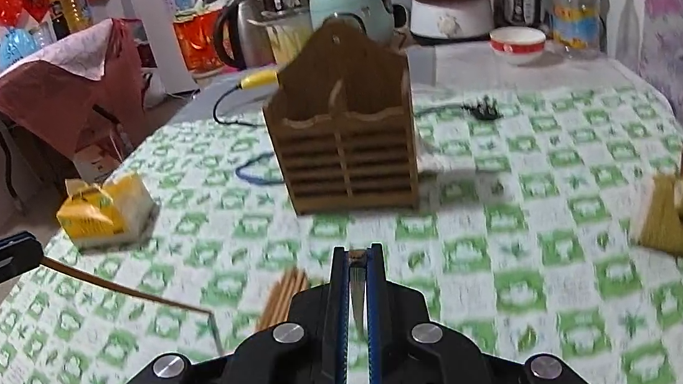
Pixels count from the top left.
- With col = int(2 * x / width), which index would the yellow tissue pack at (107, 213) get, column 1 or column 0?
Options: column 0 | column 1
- column 0
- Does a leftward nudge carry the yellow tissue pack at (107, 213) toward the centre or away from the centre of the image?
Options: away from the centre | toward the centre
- away from the centre
